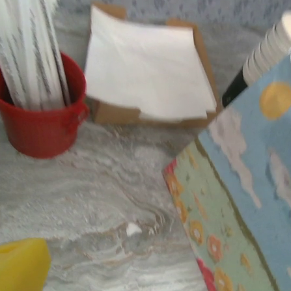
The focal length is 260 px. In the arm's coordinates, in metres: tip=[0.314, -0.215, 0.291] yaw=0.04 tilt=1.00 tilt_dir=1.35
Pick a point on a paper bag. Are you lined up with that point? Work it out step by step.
Paper bag: pixel (265, 195)
Where the gripper would land if lowered straight down: (93, 281)
Gap right in the image ≈ 0.122 m
Gap up in the image ≈ 0.065 m
Image right, in the arm's axes = (cos(yaw), sin(yaw)) = (cos(0.04), sin(0.04)) = (0.999, 0.040)
Image up, in the arm's axes = (-sin(yaw), cos(yaw)) = (-0.040, 0.999)
Move = gap right × image right + gap up × image up = 0.122 × (0.999, 0.040) + 0.065 × (-0.040, 0.999) = (0.119, 0.070) m
Target = tip + move = (0.314, -0.215) + (0.119, 0.070) = (0.433, -0.145) m
Length of the move = √(0.119² + 0.070²) = 0.138 m
Lined up (within 0.02 m)? 0.138 ≥ 0.02, so no
